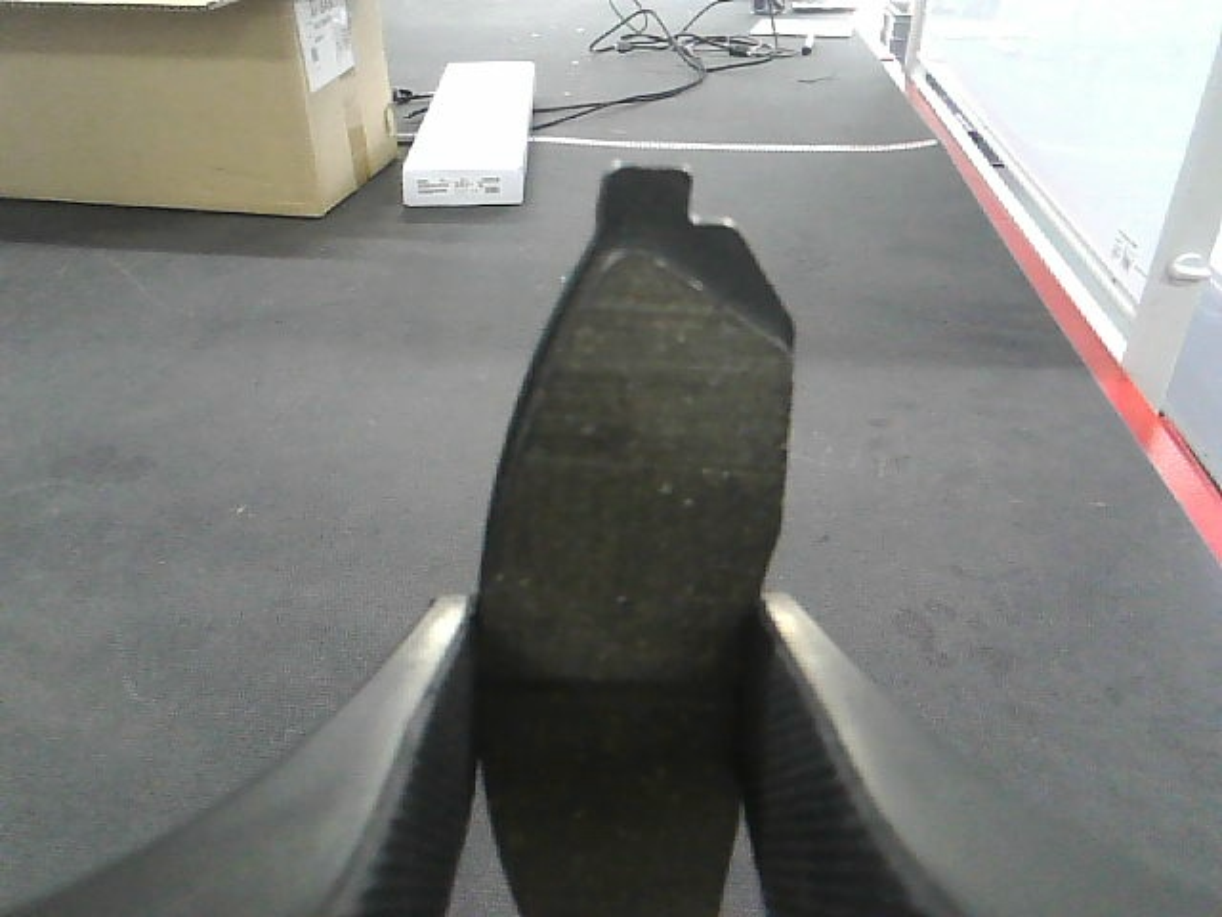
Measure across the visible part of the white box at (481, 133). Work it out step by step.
True span: about 13.8 cm
Endpoints: (417, 133), (527, 133)
Span in the image = 527 - 417 = 110 px
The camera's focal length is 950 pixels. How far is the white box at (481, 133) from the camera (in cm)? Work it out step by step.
Depth = focal length * true span / span in the image = 950 * 13.8 / 110 = 119.2 cm
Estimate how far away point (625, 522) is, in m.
0.115
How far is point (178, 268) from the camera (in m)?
0.950
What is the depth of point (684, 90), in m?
1.587
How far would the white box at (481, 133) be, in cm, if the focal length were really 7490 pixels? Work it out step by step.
Depth = focal length * true span / span in the image = 7490 * 13.8 / 110 = 939.7 cm
